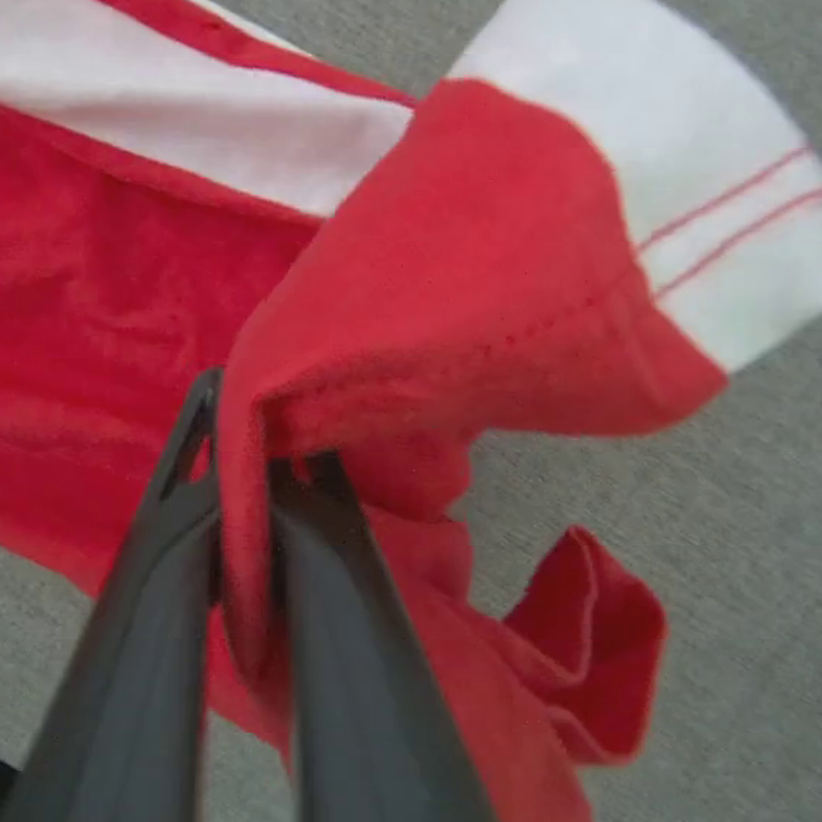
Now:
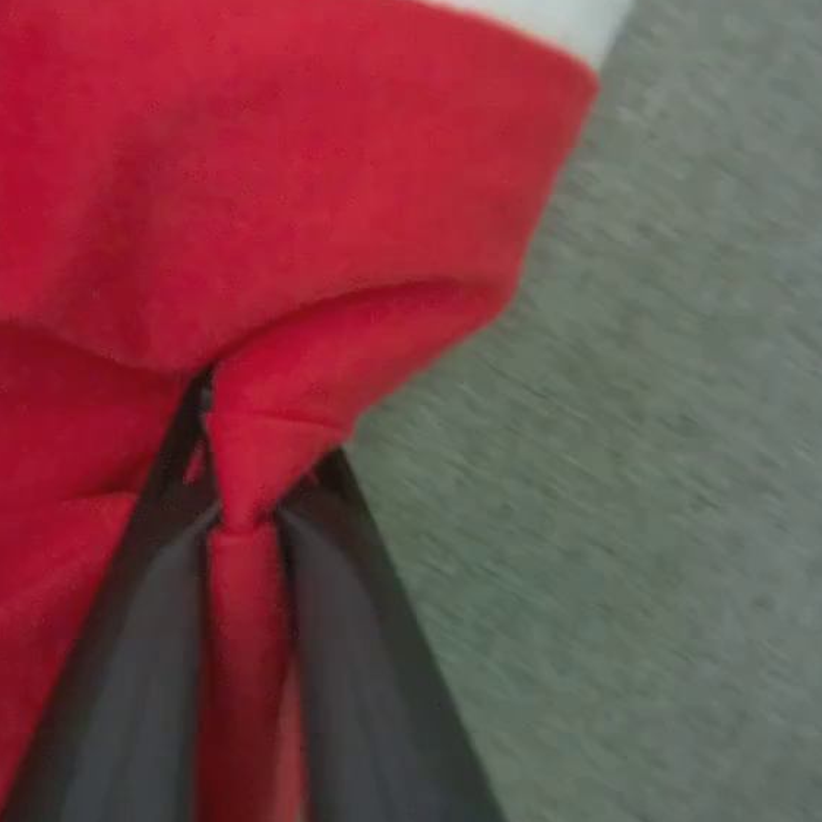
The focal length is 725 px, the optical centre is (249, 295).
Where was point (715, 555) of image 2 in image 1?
[572, 458]
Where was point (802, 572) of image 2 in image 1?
[632, 475]
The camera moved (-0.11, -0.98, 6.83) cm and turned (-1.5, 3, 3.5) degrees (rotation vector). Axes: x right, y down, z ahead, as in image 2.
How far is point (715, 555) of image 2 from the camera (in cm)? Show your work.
In image 1: (572, 458)
Lens distortion: too large to triangulate
Estimated depth ≈ 10.9 cm
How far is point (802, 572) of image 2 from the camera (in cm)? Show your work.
In image 1: (632, 475)
Lens distortion: too large to triangulate
Estimated depth ≈ 11.0 cm
